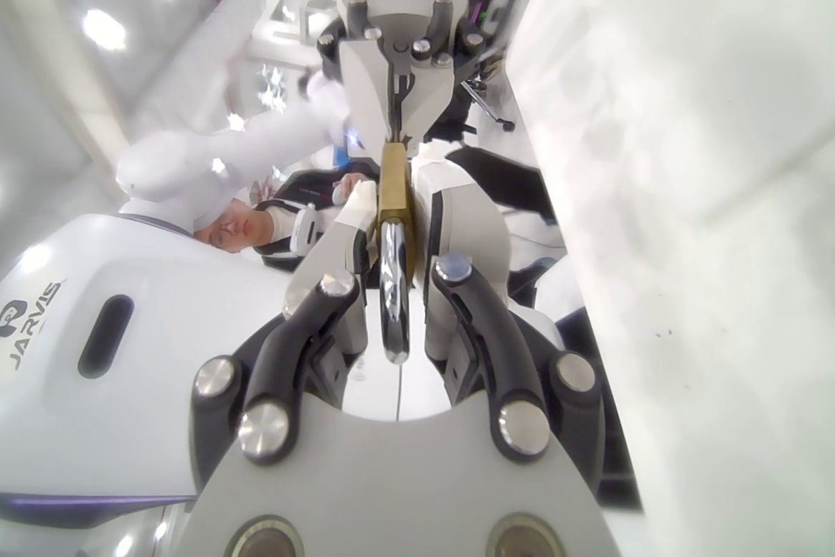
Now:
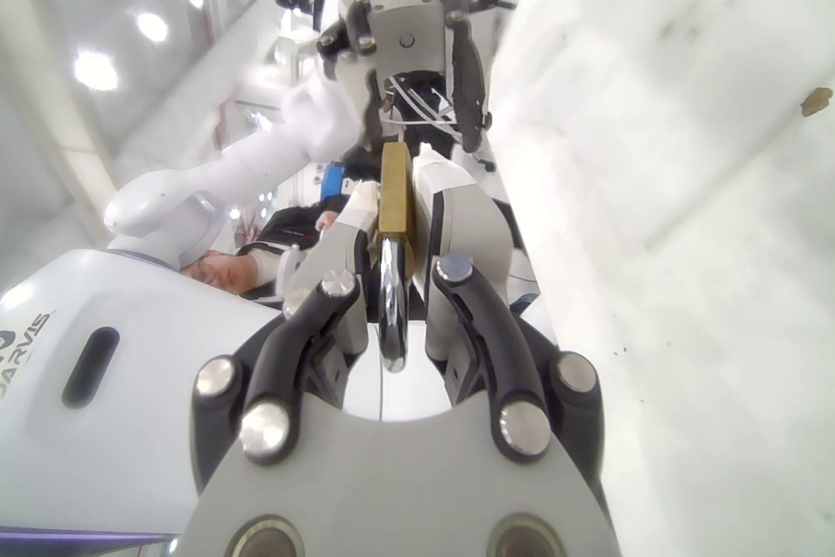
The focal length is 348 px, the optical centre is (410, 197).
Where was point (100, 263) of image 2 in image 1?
[112, 229]
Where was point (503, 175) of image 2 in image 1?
[532, 137]
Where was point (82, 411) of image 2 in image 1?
[98, 380]
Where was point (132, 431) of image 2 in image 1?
[151, 399]
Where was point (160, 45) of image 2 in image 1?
[167, 1]
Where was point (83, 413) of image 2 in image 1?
[100, 381]
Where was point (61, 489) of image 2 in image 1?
[81, 457]
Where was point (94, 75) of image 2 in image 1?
[103, 34]
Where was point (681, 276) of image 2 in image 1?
[747, 257]
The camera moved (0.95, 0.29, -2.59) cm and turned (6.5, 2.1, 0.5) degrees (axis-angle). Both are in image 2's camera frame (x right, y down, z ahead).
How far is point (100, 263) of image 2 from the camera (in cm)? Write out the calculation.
Same point in image 1: (112, 229)
Lens distortion: too large to triangulate
Estimated depth ≈ 34.1 cm
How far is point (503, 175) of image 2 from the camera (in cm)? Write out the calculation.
Same point in image 1: (532, 137)
Lens distortion: small
Corrected for the turn = (532, 137) rotated by (-6.5, -2.1, -0.5) degrees = (516, 177)
Disparity in x = 516 − 503 = 13 px
Pixels from centre = 516 − 410 = 106 px
Depth = (focal length × move right − pixels from centre × move ahead) / disparity = (348 × 0.95 − 106 × (-2.59)) / 13 = (330.6 − (-274.54)) / 13 = 605.14 / 13 = 46.5 cm
